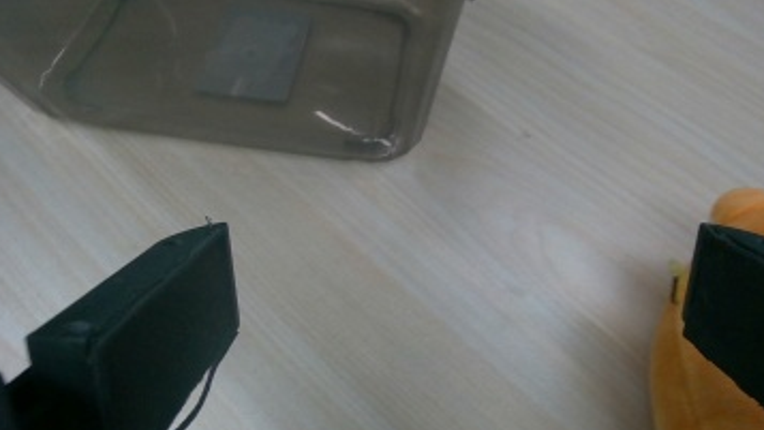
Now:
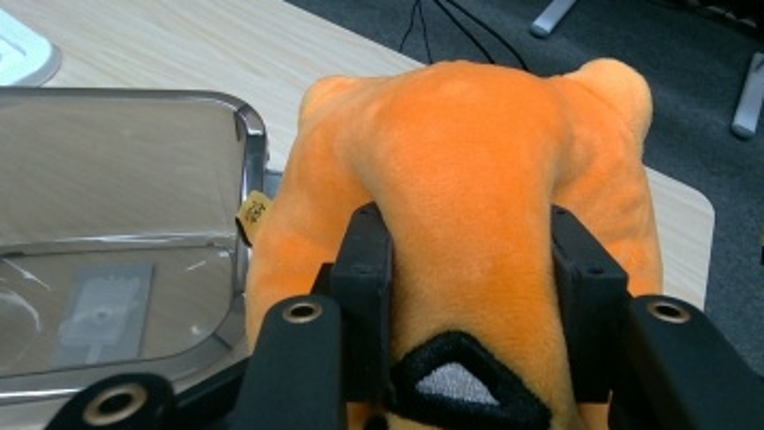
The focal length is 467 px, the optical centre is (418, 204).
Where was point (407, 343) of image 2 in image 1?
moved
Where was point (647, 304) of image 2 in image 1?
on the gripper
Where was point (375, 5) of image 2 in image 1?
out of view
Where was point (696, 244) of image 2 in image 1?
out of view
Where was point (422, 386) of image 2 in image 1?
moved
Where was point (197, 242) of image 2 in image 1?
[362, 5]
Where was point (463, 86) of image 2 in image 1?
moved
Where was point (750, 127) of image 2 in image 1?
out of view
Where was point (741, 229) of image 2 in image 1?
out of view
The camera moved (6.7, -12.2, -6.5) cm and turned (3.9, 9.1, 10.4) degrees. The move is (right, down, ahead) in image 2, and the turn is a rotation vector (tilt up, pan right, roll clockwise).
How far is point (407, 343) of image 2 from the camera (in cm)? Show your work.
Same point in image 1: it moved, so can't triangulate
Depth by eye ≈ 7.8 cm
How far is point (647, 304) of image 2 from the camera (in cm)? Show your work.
Same point in image 1: it moves with the camera, so can't triangulate
Depth by eye ≈ 7.2 cm
